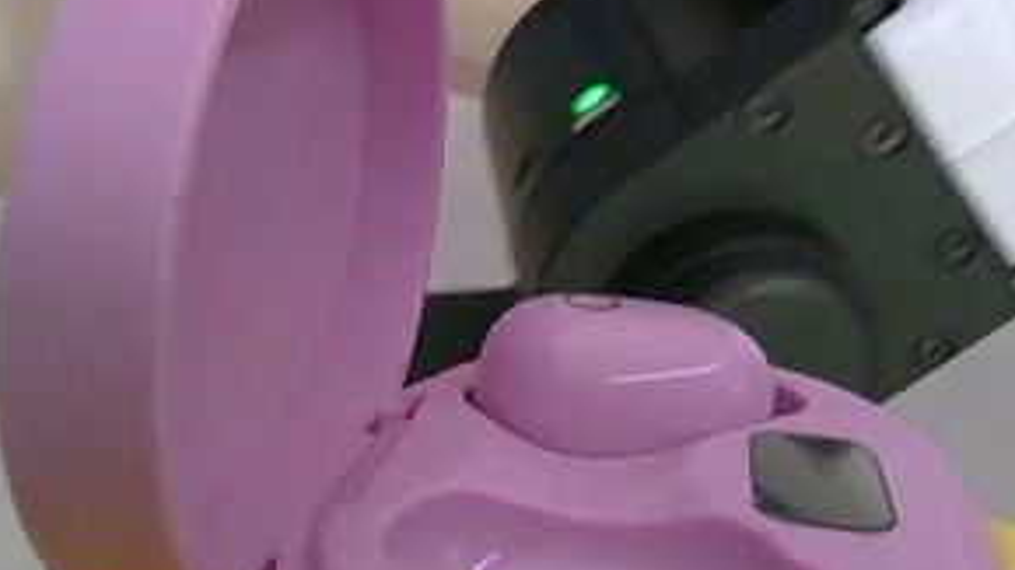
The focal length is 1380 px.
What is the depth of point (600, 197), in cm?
17.5
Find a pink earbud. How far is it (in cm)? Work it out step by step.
Pixel: (593, 375)
Endpoints: (477, 377), (771, 377)
Size in the image = 771 - 477 = 294 px
Actual size ≈ 2.0 cm
Depth = focal length * actual size / size in the image = 1380 * 2.0 / 294 = 9.4 cm
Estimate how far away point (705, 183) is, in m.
0.18
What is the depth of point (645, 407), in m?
0.09
